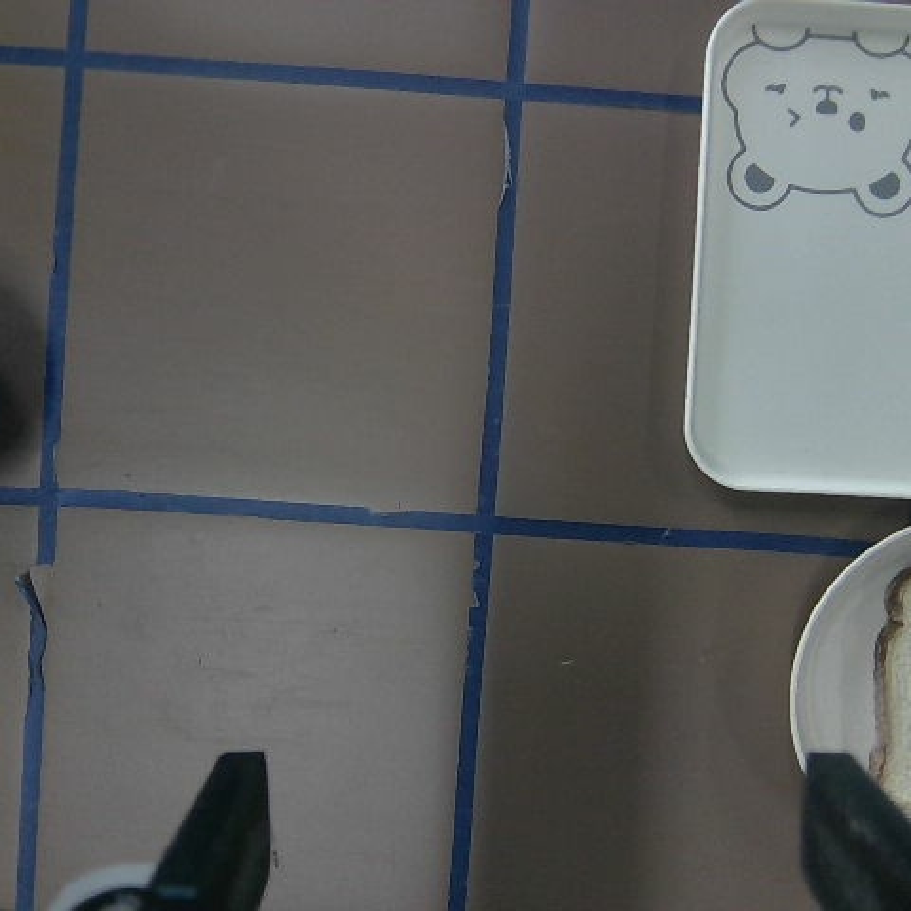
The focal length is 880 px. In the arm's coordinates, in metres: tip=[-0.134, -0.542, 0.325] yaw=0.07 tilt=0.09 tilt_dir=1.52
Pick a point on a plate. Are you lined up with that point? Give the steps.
Plate: pixel (832, 716)
Where the gripper would land: (478, 552)
Offset right in the image ≈ 0.195 m
Offset up in the image ≈ -0.093 m
Image right, in the arm's axes = (cos(yaw), sin(yaw)) = (cos(0.07), sin(0.07)) = (0.998, 0.070)
Image up, in the arm's axes = (-sin(yaw), cos(yaw)) = (-0.070, 0.998)
Move = offset right × image right + offset up × image up = 0.195 × (0.998, 0.070) + (-0.093) × (-0.070, 0.998) = (0.201, -0.079) m
Goal = tip + move = (-0.134, -0.542) + (0.201, -0.079) = (0.067, -0.621) m
Distance to move = √(0.201² + (-0.079)²) = 0.216 m
Lined up (within 0.02 m)? 0.216 ≥ 0.02, so no
